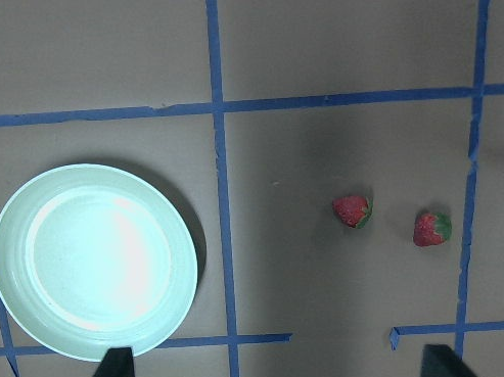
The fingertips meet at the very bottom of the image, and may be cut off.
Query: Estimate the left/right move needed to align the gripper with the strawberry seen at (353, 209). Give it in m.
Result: 0.084 right
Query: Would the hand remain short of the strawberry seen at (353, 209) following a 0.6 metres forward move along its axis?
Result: no
